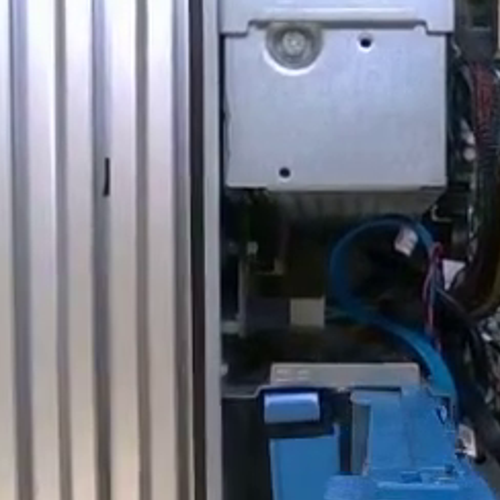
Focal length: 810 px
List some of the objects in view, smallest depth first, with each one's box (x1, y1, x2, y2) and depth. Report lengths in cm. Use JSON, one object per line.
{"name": "blue cable", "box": [328, 217, 455, 406], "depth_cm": 28.5}
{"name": "black cable", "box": [436, 291, 490, 389], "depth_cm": 30.1}

